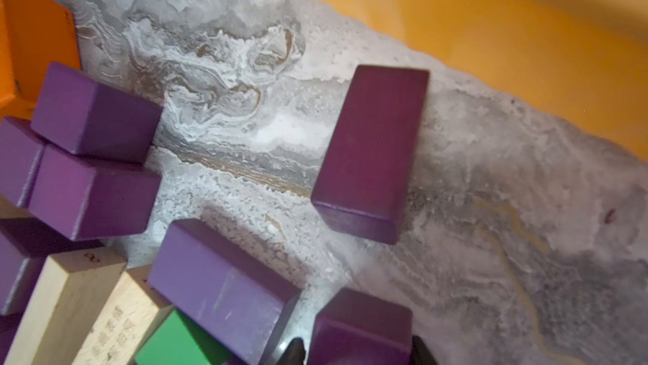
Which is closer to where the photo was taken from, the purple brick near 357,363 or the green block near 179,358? The purple brick
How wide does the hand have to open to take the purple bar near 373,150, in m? 0.030 meters
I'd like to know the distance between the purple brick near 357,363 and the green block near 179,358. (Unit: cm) 8.1 centimeters
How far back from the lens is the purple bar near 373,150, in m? 0.092 meters
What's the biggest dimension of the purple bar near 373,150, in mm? 62 millimeters
